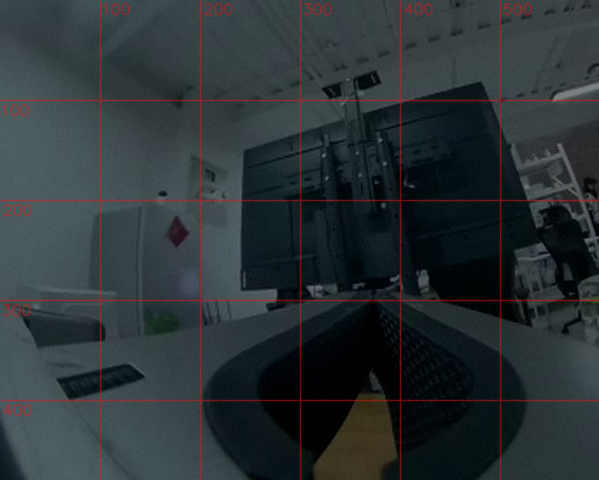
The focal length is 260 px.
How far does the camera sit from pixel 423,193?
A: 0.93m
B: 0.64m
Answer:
A
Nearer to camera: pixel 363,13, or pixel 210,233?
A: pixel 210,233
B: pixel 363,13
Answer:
B
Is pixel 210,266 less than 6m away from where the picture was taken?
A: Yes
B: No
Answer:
A
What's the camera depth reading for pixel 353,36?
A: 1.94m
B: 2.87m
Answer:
A
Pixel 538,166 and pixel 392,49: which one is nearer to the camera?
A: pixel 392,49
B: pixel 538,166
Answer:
A
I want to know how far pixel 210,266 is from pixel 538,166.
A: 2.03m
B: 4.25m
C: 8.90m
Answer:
B
